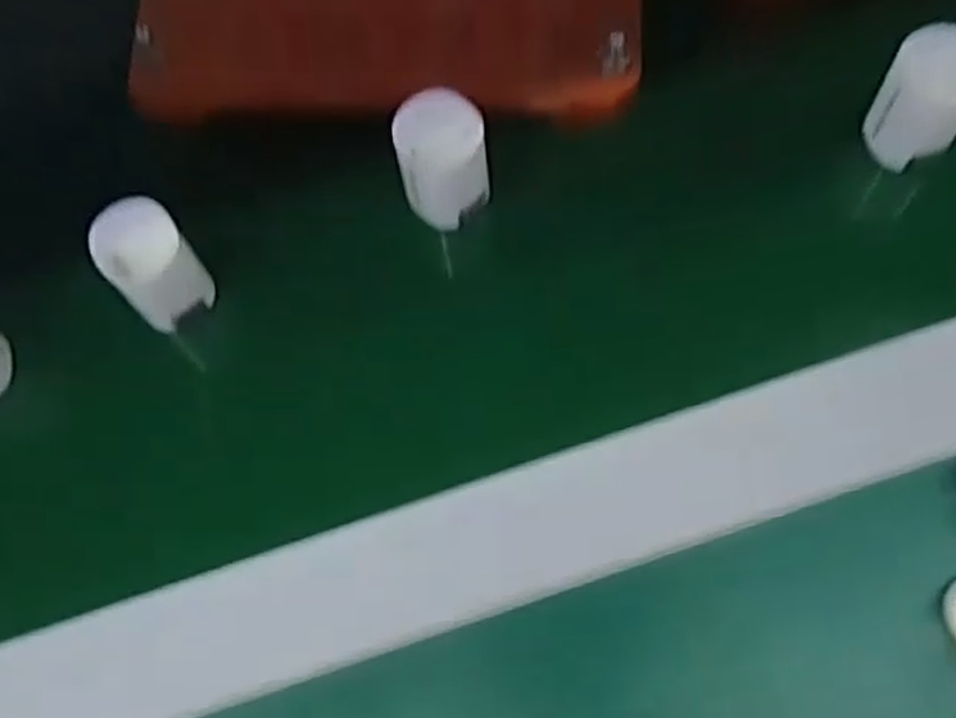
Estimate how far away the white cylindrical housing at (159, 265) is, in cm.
31.1
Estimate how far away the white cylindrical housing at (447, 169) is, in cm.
31.4
